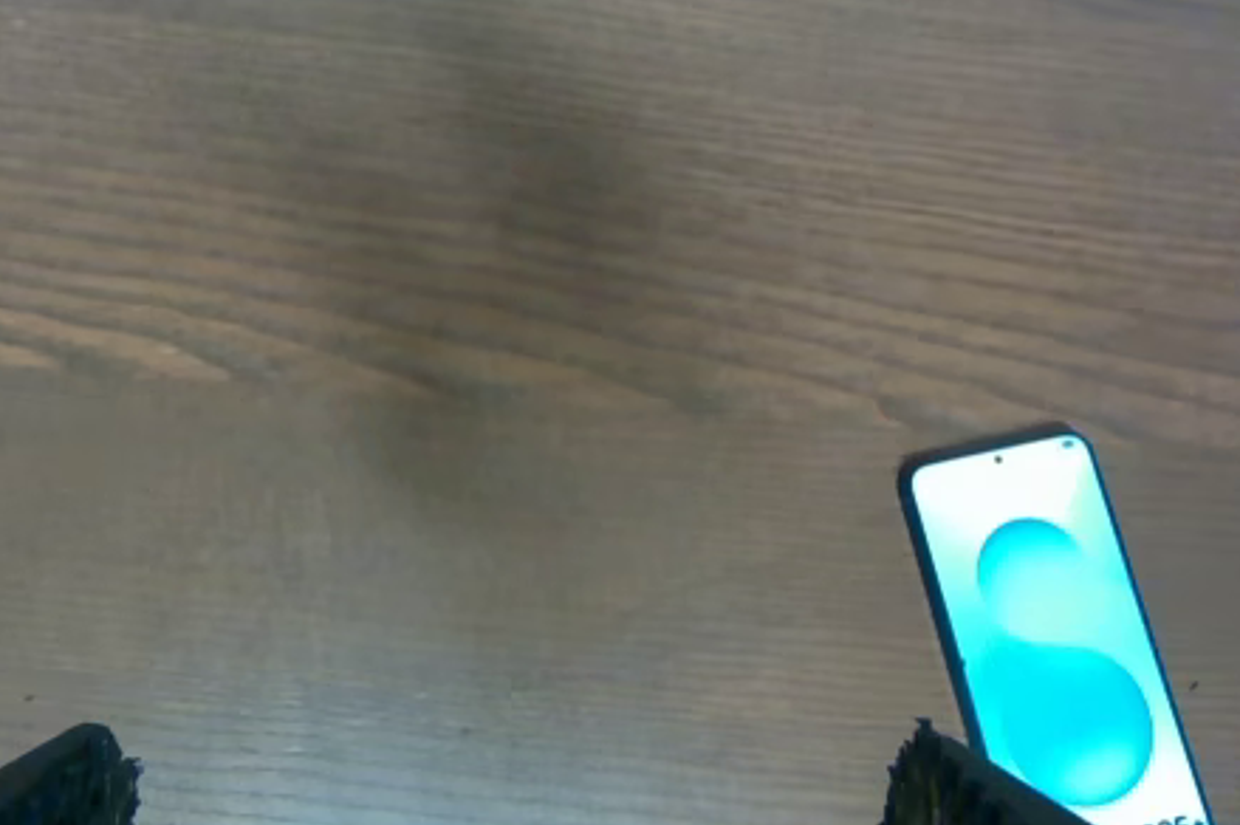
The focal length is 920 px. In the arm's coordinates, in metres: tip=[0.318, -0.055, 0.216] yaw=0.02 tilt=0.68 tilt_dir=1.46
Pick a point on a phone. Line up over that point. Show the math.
Phone: pixel (1054, 662)
Going straight down, the gripper lands at: (446, 698)
Gap right in the image ≈ 0.213 m
Gap up in the image ≈ 0.013 m
Image right, in the arm's axes = (cos(yaw), sin(yaw)) = (cos(0.02), sin(0.02)) = (1.000, 0.020)
Image up, in the arm's axes = (-sin(yaw), cos(yaw)) = (-0.020, 1.000)
Move = gap right · image right + gap up · image up = 0.213 · (1.000, 0.020) + 0.013 · (-0.020, 1.000) = (0.213, 0.017) m
Goal = tip + move = (0.318, -0.055) + (0.213, 0.017) = (0.531, -0.038) m
Distance to move = √(0.213² + 0.017²) = 0.214 m
Already lined up (within 0.02 m)? 0.214 ≥ 0.02, so no
